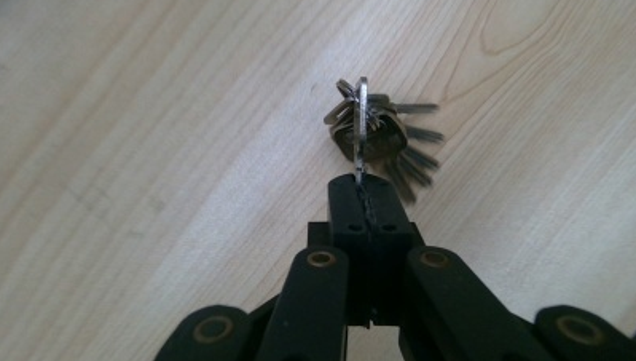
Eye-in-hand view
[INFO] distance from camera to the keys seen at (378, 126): 128 mm
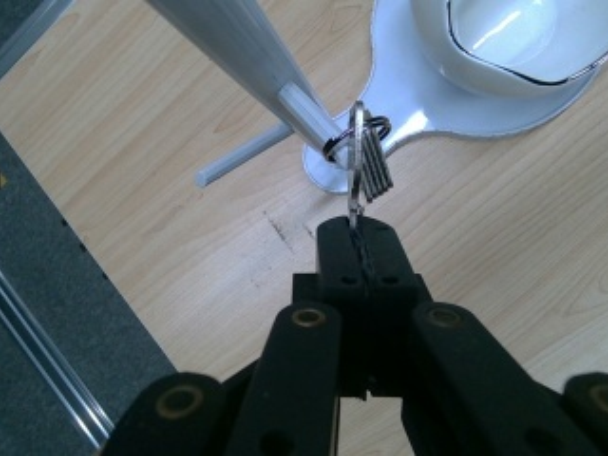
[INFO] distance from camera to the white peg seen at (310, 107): 137 mm
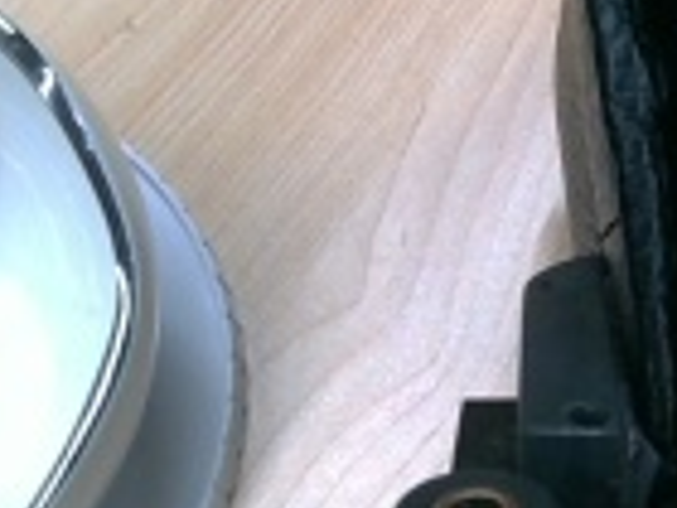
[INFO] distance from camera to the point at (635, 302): 87 mm
